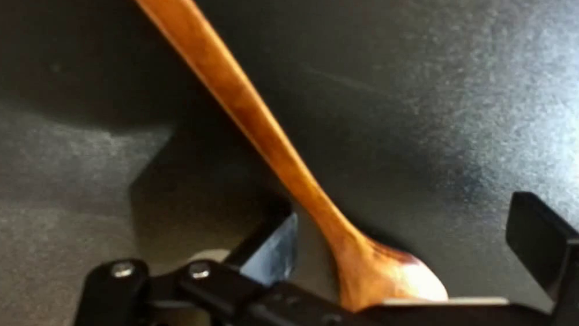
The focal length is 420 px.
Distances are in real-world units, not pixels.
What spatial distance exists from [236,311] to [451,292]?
0.115m

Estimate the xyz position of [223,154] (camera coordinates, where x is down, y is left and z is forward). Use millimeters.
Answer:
(-3, 21, 136)

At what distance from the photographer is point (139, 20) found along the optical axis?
0.118 meters

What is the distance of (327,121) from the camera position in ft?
0.454

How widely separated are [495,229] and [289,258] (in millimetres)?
89

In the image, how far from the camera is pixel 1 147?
0.123 meters

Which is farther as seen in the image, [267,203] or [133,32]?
[267,203]

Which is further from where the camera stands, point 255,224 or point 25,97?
point 255,224

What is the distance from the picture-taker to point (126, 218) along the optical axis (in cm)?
13.7

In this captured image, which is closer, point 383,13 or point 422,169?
point 383,13

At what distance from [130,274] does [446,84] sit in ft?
0.371

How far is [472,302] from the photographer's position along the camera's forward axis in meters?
0.095

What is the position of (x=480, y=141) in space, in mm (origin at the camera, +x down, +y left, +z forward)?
(-8, -71, 152)

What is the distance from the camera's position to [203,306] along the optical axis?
0.339 feet

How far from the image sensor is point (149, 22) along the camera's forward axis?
11.9cm

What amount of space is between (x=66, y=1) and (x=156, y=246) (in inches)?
2.97

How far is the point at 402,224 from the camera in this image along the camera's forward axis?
15.8 centimetres

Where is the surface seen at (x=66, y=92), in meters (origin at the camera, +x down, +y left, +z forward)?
(-0.019, 0.061, 0.121)

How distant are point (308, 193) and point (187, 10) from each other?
0.213 feet

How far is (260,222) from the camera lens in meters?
0.146

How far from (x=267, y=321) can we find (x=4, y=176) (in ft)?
0.291
